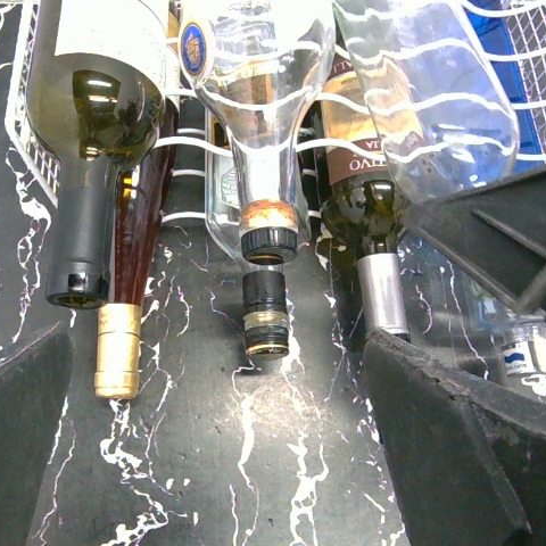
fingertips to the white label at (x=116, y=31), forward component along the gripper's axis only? 6.8 in.
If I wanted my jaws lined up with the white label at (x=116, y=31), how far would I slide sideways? 2.0 in to the left.
